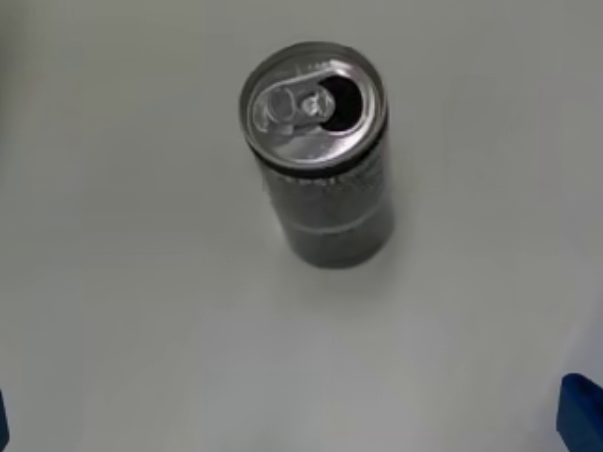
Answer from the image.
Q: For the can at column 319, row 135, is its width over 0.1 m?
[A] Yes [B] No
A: B
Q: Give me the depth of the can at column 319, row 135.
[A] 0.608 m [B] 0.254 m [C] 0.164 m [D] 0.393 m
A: B
